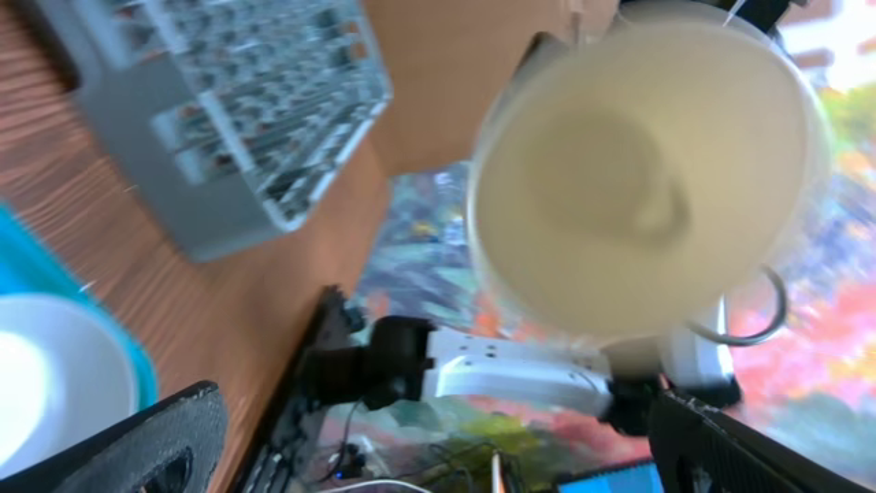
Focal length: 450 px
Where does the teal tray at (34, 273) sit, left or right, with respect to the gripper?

left

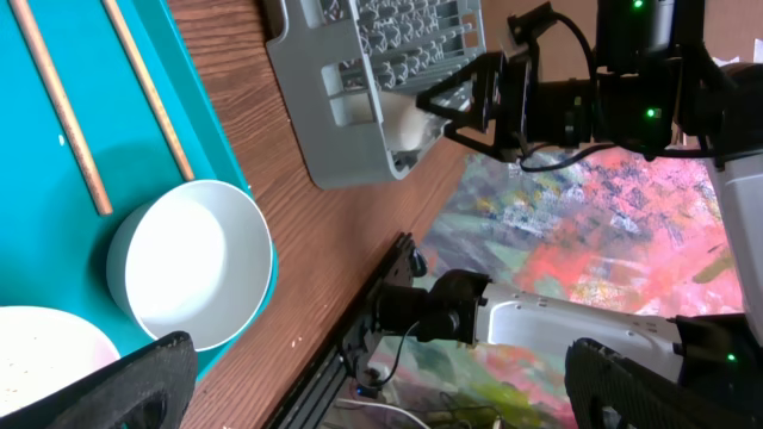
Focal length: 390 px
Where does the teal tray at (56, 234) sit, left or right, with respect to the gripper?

left

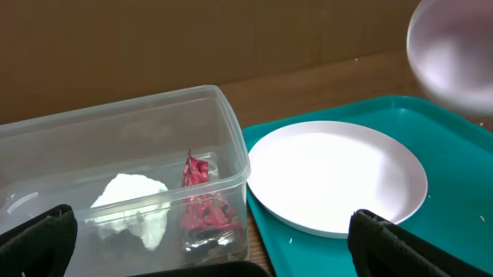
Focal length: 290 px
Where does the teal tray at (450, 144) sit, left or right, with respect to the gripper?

right

